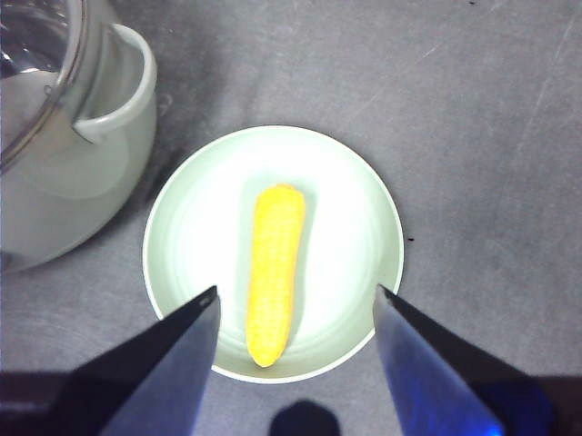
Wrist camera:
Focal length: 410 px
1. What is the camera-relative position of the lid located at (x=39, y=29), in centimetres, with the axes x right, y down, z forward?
(-20.3, -14.7, 32.1)
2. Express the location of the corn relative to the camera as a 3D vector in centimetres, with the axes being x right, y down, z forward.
(-1.4, -0.6, 30.4)
